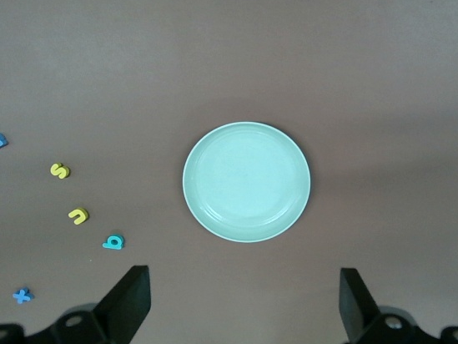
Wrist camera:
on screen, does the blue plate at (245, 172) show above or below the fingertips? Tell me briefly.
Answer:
In the 2D image, the blue plate at (245, 172) is above the fingertips.
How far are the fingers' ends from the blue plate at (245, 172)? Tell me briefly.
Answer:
The blue plate at (245, 172) is located 0.360 meters from the end effector's fingertips.
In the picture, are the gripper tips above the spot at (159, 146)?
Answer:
No.
